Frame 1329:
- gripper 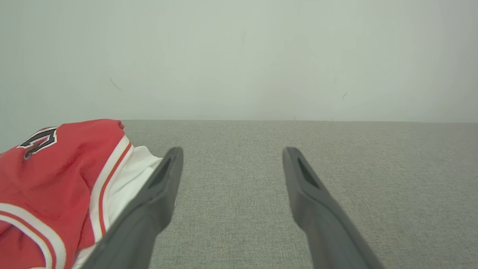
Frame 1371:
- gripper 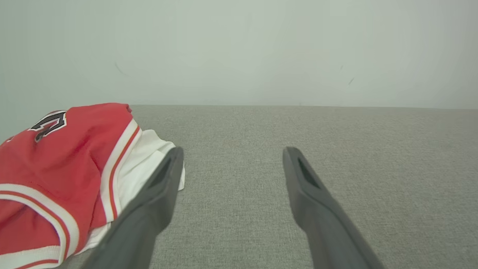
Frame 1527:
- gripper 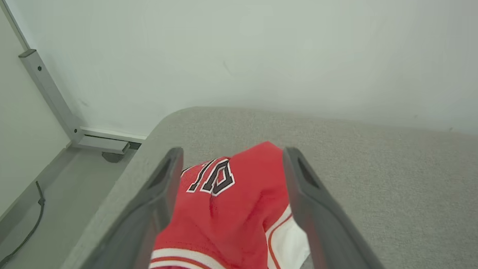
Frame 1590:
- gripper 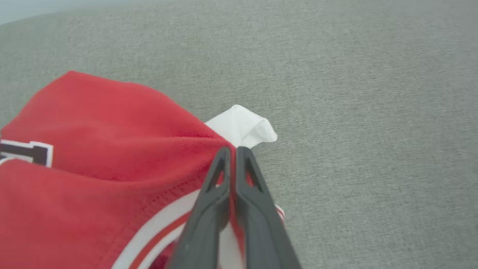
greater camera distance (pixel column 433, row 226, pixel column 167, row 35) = pixel column 167, row 35
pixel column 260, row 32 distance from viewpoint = 24 cm
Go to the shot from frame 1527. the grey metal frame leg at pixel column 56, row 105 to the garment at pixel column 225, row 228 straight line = 69 cm
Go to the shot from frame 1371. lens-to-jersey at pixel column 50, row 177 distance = 22 cm
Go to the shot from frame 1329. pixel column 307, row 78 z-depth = 60 cm
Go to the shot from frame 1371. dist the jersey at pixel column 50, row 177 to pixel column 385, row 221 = 32 cm
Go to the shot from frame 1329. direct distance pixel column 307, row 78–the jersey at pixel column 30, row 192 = 55 cm
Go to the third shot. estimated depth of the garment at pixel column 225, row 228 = 22 cm
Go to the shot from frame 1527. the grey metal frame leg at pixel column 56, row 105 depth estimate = 68 cm
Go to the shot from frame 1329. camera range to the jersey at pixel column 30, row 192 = 21 cm
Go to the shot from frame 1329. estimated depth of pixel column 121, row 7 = 50 cm
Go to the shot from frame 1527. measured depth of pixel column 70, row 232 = 63 cm
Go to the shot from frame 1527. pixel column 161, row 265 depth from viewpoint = 22 cm
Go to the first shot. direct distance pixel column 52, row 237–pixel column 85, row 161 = 7 cm
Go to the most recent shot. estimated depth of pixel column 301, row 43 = 23 cm
